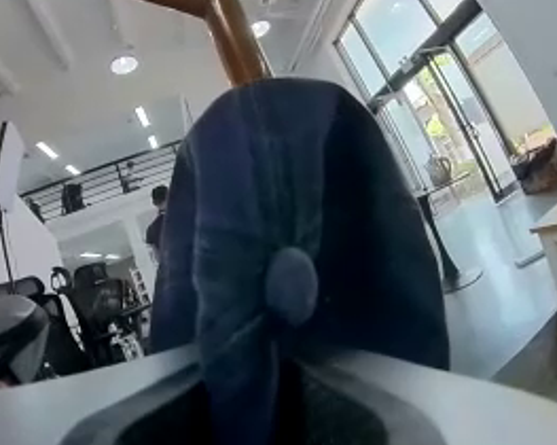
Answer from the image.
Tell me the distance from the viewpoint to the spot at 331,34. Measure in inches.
The spot at 331,34 sits about 250.0 inches away.

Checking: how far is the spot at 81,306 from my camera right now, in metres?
It's roughly 2.184 metres from the lens.

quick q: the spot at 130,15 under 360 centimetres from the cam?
No.

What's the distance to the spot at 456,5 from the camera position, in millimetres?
Depth: 3673 millimetres.

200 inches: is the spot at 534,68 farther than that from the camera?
No.

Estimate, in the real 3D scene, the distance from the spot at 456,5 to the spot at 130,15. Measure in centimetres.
It comes to 539.4 centimetres.

